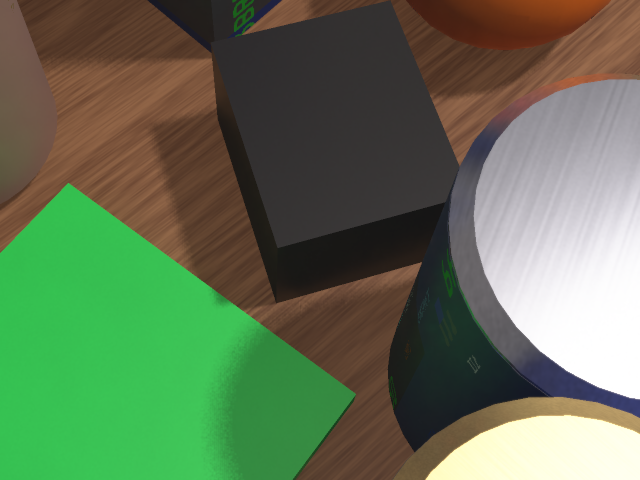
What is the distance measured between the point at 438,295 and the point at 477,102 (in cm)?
13.8

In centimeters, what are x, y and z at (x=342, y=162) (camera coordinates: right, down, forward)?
(0.6, -2.1, 26.1)

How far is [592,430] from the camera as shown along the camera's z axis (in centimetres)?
15.4

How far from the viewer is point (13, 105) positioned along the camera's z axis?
26.3cm

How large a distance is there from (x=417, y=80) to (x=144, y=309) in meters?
0.10

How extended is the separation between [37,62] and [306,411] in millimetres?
125

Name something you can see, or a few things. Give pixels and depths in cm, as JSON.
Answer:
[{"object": "block", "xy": [333, 147], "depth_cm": 26.2}]

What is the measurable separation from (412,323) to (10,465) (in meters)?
0.12

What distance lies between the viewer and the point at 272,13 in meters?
0.33

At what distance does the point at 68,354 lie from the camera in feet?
0.89

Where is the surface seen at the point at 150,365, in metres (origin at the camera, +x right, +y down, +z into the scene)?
(-0.047, 0.035, 0.271)

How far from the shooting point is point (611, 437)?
15.4 centimetres

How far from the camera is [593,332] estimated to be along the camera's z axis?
0.568 feet

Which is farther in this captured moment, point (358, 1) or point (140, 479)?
point (358, 1)

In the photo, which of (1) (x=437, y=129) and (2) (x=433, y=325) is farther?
(1) (x=437, y=129)

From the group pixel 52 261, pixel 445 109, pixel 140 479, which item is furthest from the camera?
pixel 445 109

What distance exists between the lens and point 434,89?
32.1 centimetres

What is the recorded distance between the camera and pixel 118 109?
0.31 m
